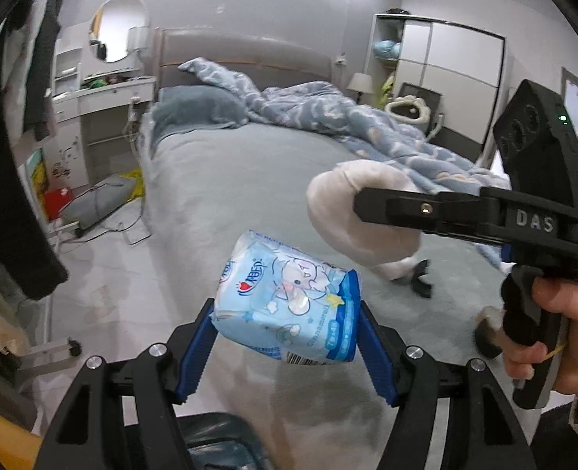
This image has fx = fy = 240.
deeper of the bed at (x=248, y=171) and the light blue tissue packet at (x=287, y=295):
the bed
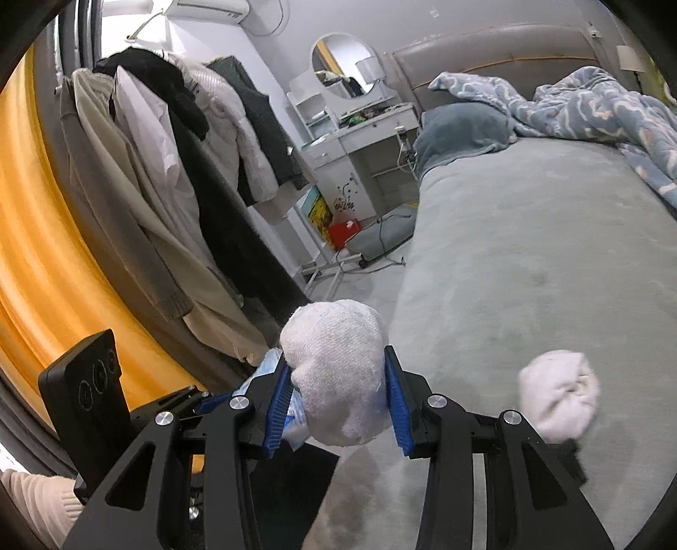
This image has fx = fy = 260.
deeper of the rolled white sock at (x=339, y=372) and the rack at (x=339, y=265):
the rack
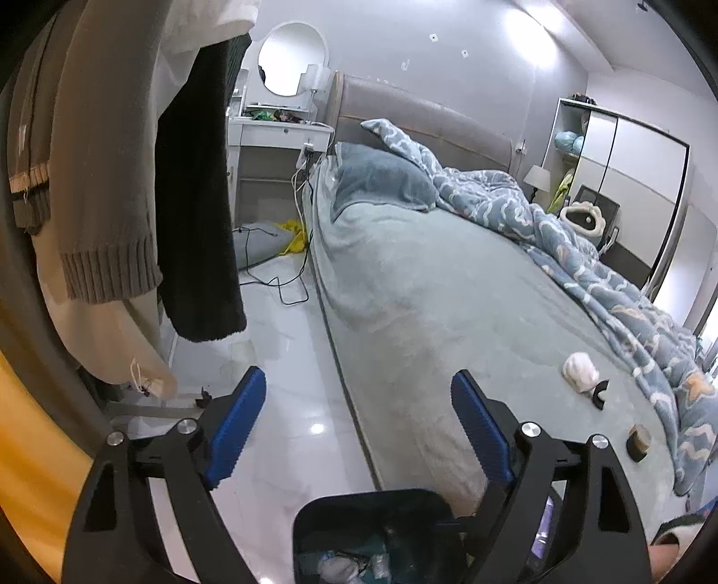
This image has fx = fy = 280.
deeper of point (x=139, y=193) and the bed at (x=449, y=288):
the bed at (x=449, y=288)
